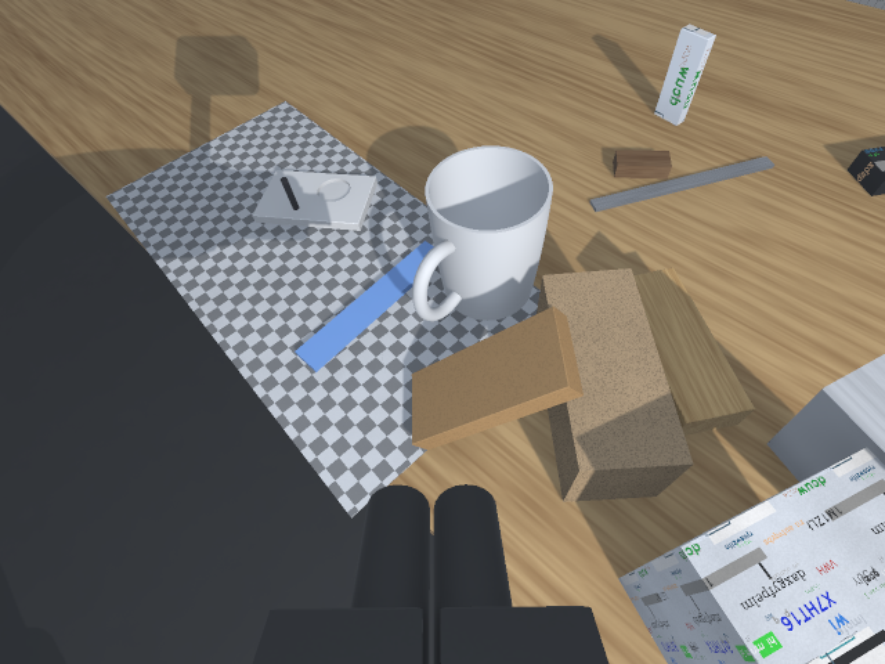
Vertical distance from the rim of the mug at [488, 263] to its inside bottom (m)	0.097
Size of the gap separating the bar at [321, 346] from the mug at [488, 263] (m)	0.010
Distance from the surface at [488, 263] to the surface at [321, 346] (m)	0.147
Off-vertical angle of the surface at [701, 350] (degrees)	90
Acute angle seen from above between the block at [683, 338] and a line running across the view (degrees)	80
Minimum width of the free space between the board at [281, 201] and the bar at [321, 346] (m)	0.059
